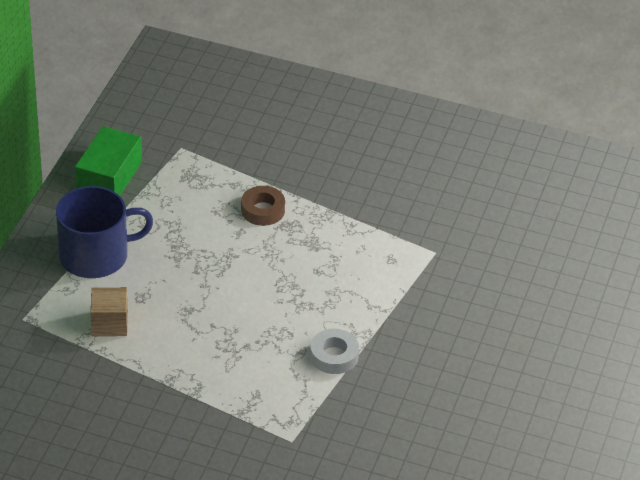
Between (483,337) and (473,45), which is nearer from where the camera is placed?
(483,337)

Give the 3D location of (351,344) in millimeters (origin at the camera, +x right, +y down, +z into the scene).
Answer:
(40, 134, 2914)

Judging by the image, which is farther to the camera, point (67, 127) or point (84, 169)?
point (67, 127)

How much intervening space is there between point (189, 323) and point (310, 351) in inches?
6.58

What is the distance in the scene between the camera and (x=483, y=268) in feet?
10.001

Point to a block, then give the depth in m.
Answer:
(109, 160), 3.105 m

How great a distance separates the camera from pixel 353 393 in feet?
9.450

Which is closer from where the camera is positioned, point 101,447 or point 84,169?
point 101,447

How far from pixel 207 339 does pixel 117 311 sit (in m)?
0.124

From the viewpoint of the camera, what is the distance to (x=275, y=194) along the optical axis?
3110 mm

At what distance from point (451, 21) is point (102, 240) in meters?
1.743

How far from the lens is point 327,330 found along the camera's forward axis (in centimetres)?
293.0

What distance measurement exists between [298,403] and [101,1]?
1.884 metres

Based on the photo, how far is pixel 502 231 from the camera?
3101 millimetres

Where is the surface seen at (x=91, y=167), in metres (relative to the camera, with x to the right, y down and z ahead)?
(-0.312, -0.099, 3.094)

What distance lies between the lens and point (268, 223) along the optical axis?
309.1cm

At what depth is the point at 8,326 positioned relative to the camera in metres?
2.944

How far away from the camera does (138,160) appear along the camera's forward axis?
3160mm
